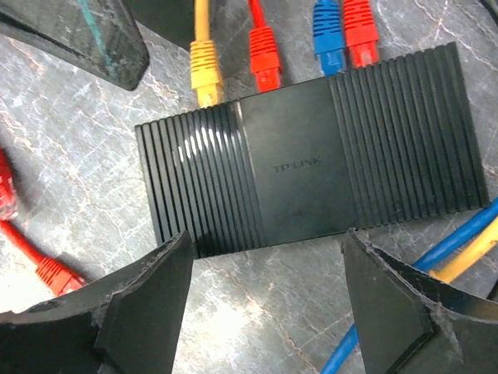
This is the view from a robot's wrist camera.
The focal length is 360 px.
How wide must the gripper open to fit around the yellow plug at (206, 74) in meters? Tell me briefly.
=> Best guess: 0.013 meters.
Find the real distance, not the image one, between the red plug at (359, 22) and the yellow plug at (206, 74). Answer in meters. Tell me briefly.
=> Estimated: 0.070 meters.
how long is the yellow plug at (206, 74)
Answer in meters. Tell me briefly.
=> I'd say 0.030 meters.
